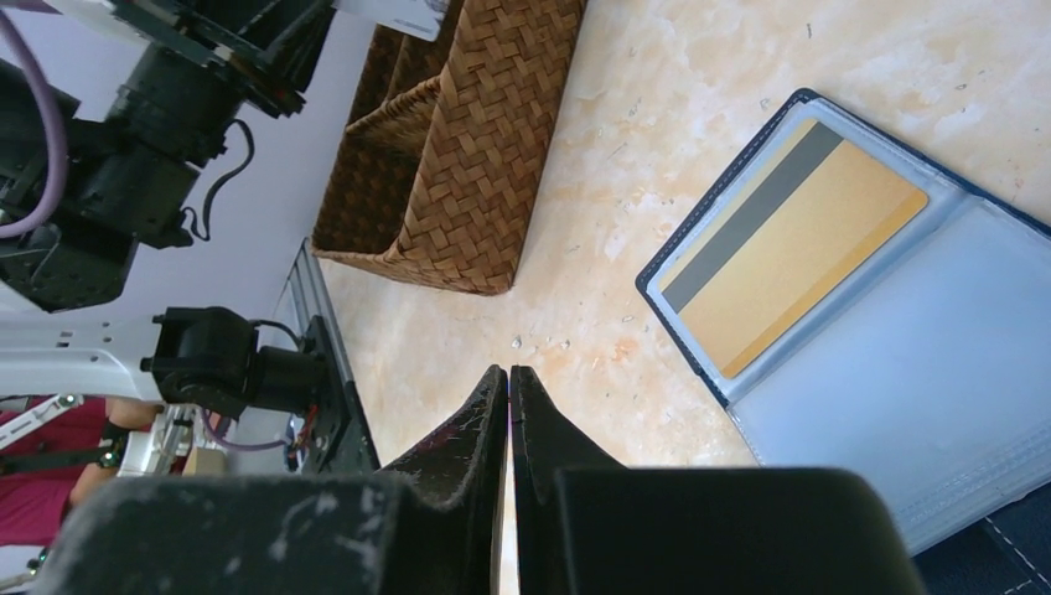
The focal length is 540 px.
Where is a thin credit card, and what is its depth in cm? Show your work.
Position in the image: (826, 203)
Edge pixels: (684, 325), (871, 157)
Size in pixels = √((871 - 684)² + (325 - 157)²) = 251 px
Actual size ≈ 8.5 cm
Depth = focal length × actual size / size in pixels = 540 × 8.5 / 251 = 18.3 cm
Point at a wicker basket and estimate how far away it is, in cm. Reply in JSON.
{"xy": [454, 112], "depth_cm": 29.9}
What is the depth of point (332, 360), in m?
0.55
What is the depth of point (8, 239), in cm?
33.2
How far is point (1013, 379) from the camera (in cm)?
12.7
